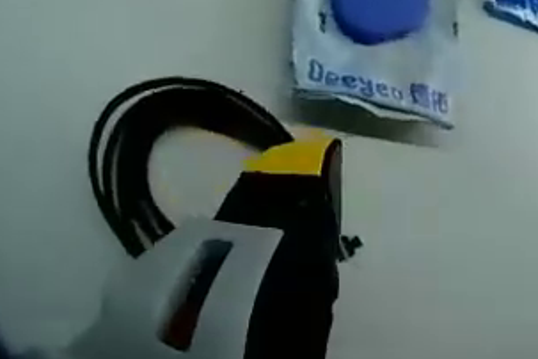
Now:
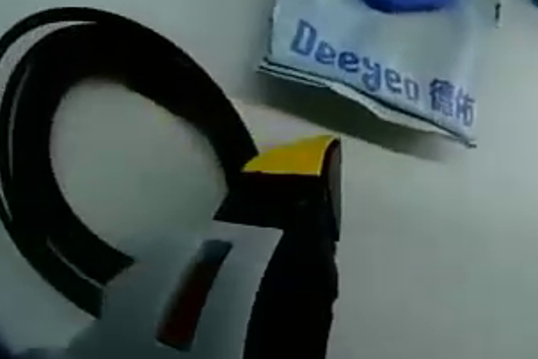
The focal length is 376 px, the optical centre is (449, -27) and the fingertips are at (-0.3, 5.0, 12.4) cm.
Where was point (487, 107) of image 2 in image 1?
[460, 98]
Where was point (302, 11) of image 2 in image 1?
[311, 53]
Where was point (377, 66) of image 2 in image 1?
[369, 81]
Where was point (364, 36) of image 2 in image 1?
[356, 63]
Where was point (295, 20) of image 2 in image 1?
[308, 60]
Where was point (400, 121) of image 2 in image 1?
[392, 116]
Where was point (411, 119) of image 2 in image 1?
[399, 114]
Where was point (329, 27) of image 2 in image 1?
[331, 61]
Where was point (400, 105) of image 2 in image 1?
[389, 105]
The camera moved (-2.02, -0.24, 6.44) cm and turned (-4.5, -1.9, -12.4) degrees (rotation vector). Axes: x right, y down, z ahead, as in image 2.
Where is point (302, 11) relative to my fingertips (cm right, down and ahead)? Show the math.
In image 1: (311, 53)
Lens distortion: too large to triangulate
Depth ≈ 13.4 cm
Right of the camera ≈ -5.5 cm
Down from the camera ≈ 1.4 cm
From the fingertips = (right, down, depth) - fingertips = (-5.5, 1.4, 13.4) - (-0.3, 5.0, 12.4) = (-5.2, -3.6, 1.0) cm
Is that point where the fingertips would close? no
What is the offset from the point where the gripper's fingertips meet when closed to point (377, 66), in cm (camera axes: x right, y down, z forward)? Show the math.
In image 1: (369, 81)
Lens distortion: small
With the camera's turn undone = (369, 81) rotated by (4.5, 1.9, 12.4) degrees = (366, 32)
Shift in y = 32 - 66 = -34 px
Pixels from centre = 32 - (-27) = 59 px
Depth = (focal length * move down - pixels from centre * move ahead) / shift = (376 * (-0.24) - 59 * 6.44) / (-34) = (-90.24 - 379.96) / (-34) = -470.2 / (-34) = 13.8 cm
Right of the camera = (x - centre x) * depth / focal length = (377 - 449) * 13.8 / 376 = -2.6 cm
Down from the camera = (y - centre y) * depth / focal length = (66 - (-27)) * 13.8 / 376 = 3.4 cm
From the fingertips = (right, down, depth) - fingertips = (-2.6, 3.4, 13.8) - (-0.3, 5.0, 12.4) = (-2.3, -1.6, 1.4) cm
Is that point where the fingertips would close? maybe
